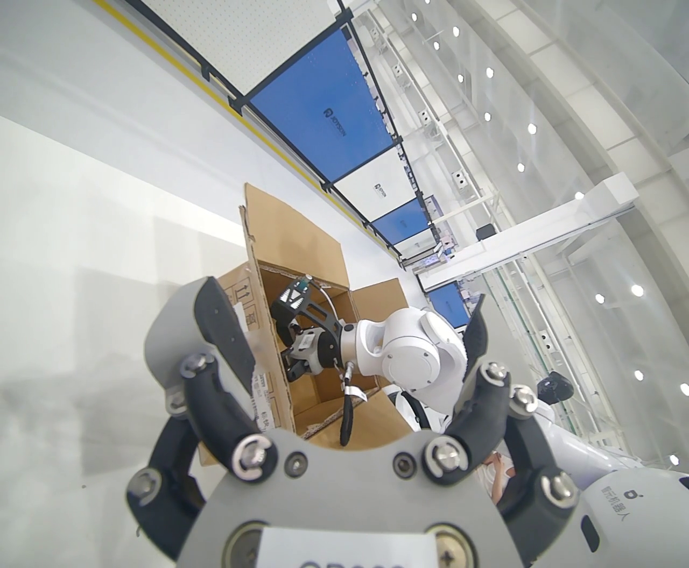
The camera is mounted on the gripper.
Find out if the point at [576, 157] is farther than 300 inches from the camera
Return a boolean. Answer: False
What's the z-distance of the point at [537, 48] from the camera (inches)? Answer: Roughly 163.9 inches from the viewpoint.
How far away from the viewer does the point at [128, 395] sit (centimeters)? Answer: It's 29.1 centimeters away.
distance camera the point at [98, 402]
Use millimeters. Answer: Close to 263 millimeters.
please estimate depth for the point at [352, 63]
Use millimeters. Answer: Its depth is about 2063 millimeters.
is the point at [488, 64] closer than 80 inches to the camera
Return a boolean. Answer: False
